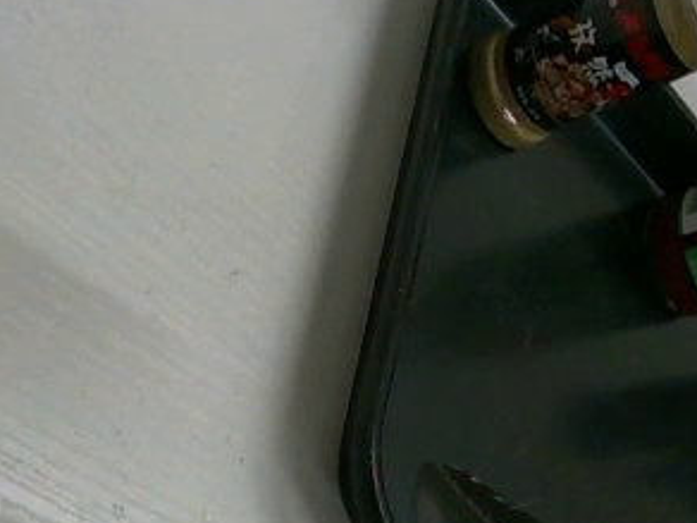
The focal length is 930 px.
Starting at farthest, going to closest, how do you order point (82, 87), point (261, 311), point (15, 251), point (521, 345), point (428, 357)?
point (521, 345)
point (428, 357)
point (261, 311)
point (82, 87)
point (15, 251)

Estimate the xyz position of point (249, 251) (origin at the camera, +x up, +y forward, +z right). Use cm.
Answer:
(0.2, 24.0, -2.6)

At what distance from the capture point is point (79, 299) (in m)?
0.20

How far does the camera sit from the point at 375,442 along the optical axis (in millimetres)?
226

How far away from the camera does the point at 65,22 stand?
216 mm

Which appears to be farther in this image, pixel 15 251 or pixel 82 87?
pixel 82 87

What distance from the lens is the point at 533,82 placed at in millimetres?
321

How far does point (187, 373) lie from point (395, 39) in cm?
14.5

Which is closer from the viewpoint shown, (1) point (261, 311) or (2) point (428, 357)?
(1) point (261, 311)

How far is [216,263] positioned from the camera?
0.23 meters

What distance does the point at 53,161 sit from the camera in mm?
203

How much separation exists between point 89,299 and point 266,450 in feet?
0.19

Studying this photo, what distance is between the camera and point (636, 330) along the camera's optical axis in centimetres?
38.3

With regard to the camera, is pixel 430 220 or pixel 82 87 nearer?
pixel 82 87

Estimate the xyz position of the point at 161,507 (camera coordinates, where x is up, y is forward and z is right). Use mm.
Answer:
(-54, 199, -41)

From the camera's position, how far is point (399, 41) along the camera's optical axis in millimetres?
313

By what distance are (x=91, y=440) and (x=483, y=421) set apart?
0.464 ft

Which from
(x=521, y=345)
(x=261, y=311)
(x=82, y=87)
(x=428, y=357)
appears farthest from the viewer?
(x=521, y=345)

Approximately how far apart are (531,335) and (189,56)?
0.503ft

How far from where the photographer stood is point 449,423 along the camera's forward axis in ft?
0.92

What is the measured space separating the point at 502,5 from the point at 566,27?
0.05 metres

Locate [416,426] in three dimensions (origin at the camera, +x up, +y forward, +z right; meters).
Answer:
(-0.048, 0.270, 0.019)

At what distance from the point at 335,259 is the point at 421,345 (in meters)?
0.04
